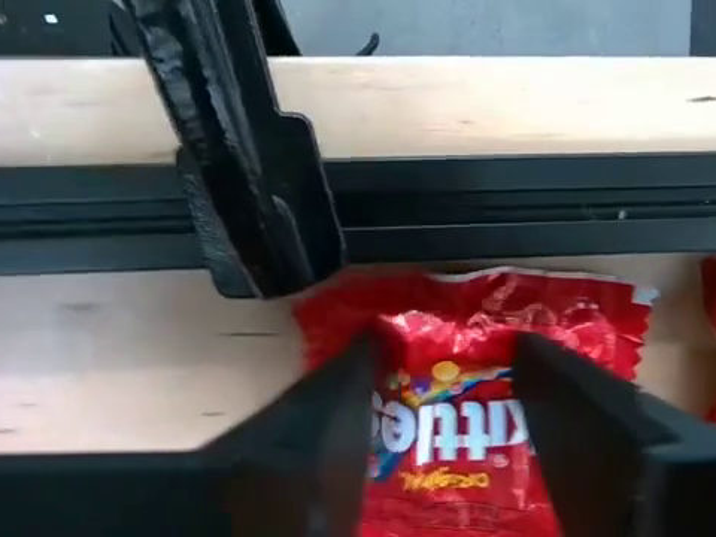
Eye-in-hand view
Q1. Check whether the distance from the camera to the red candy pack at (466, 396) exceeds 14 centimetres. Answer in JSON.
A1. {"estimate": false}

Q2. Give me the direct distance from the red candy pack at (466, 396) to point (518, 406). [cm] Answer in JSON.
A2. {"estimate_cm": 1.2}

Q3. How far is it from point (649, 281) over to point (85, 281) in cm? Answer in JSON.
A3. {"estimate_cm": 12.3}

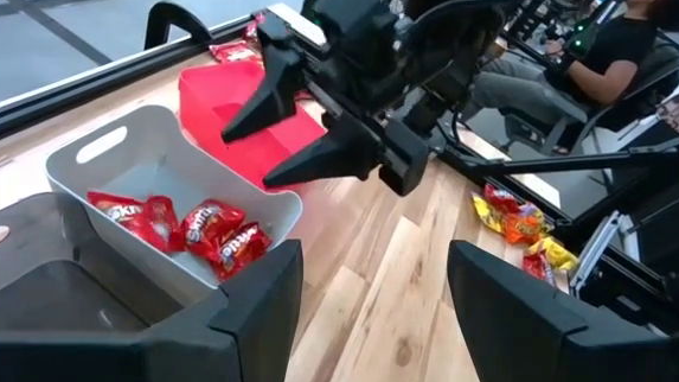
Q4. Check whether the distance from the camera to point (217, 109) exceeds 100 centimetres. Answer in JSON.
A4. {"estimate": false}

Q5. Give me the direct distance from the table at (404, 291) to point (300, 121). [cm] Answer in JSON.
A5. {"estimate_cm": 26.6}

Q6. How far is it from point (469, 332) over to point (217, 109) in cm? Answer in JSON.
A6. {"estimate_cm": 52.5}

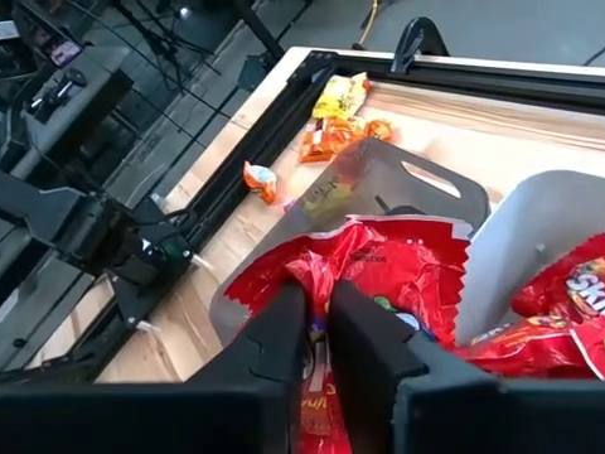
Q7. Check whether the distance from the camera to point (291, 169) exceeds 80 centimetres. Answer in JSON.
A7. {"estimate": false}

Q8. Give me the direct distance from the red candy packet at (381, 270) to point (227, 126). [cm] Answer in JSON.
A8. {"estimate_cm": 59.7}

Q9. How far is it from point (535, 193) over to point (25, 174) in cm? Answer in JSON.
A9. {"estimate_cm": 87.9}

